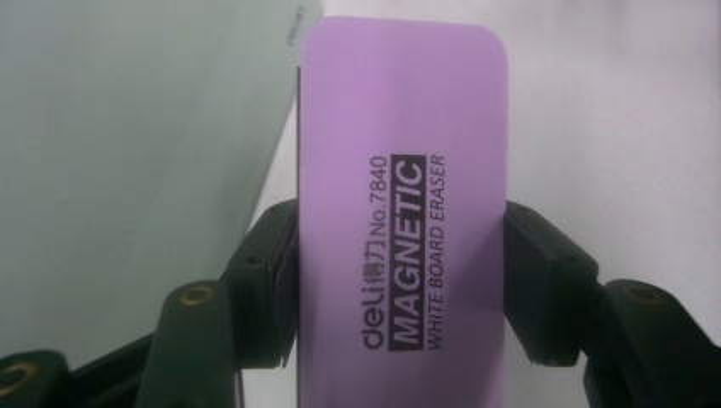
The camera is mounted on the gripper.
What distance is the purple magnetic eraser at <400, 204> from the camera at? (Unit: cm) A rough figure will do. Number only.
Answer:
8
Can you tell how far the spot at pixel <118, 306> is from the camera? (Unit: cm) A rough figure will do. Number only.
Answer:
11
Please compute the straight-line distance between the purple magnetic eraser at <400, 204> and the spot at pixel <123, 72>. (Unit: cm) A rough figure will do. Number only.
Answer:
9
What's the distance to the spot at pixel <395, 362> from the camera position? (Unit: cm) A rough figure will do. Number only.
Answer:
8
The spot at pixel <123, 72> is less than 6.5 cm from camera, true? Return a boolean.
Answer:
False
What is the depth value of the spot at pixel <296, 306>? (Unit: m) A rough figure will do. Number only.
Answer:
0.08
